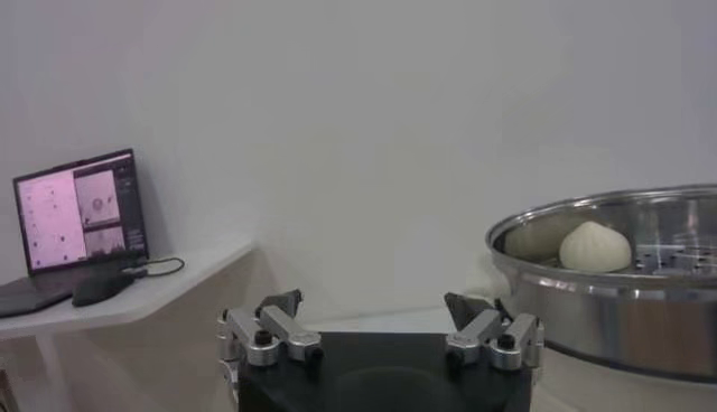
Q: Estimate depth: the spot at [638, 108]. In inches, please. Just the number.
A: 24.4
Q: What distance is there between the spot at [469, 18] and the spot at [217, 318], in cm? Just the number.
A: 84.6
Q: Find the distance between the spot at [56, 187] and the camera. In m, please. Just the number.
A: 0.874
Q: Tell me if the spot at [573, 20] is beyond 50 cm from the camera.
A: Yep.
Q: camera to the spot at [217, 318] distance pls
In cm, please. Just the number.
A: 88.2
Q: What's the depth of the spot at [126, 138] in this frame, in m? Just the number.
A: 0.877
